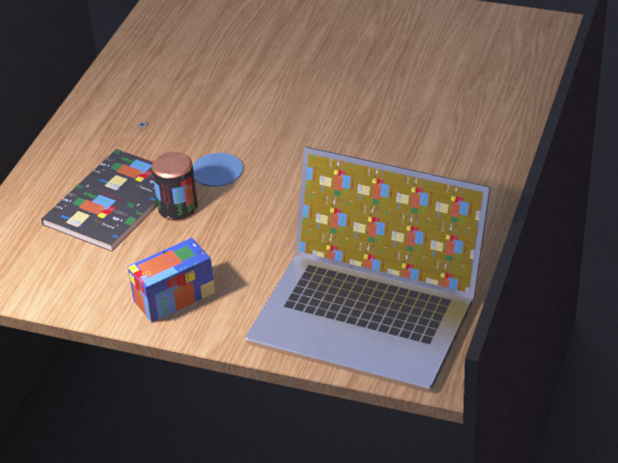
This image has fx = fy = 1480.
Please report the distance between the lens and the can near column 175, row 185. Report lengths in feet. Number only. 8.7
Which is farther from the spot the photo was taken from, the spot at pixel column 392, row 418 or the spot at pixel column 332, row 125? spot at pixel column 392, row 418
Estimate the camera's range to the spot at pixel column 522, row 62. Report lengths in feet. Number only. 10.0
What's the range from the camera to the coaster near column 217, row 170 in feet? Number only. 9.2
